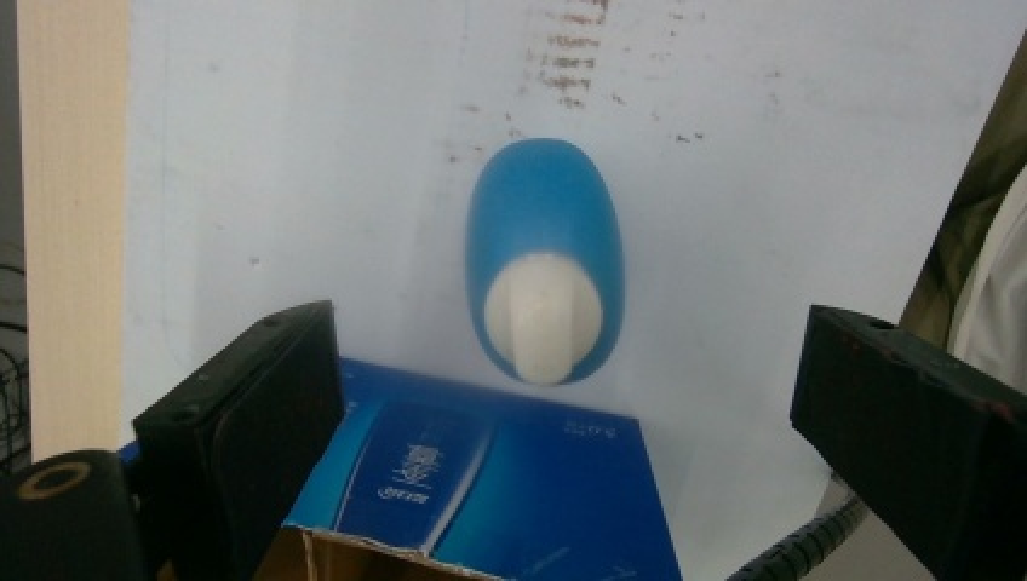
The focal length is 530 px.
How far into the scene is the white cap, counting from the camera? 14.0 centimeters
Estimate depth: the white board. 30.6 centimeters
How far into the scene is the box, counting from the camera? 25.4 centimeters
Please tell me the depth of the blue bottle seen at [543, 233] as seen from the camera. 15.6 centimeters
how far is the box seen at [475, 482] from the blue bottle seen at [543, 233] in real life 14.9 centimeters
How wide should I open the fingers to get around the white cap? 3.3 centimeters
